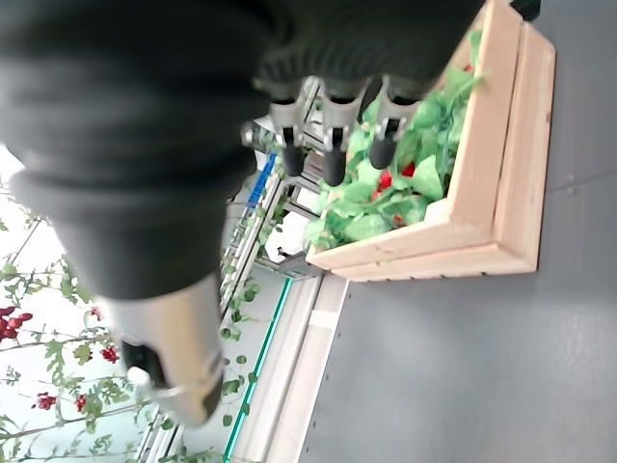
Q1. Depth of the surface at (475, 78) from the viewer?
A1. about 29.0 centimetres

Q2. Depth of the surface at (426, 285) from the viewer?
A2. about 39.4 centimetres

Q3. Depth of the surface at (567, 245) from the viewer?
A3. about 26.0 centimetres

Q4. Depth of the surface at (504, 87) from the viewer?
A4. about 30.2 centimetres

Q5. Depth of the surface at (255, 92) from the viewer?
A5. about 6.3 centimetres

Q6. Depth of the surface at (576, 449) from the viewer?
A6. about 20.2 centimetres

